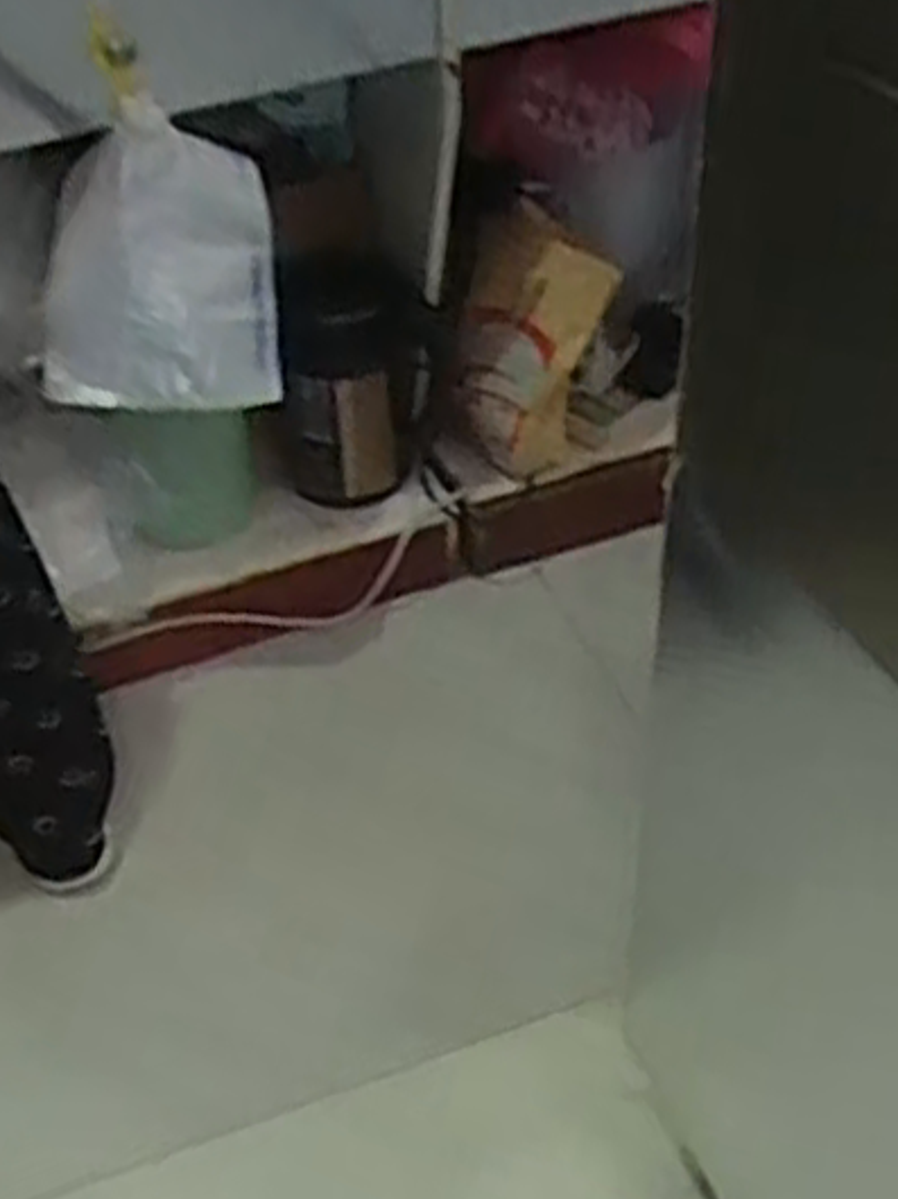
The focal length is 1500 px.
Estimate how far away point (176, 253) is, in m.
1.31
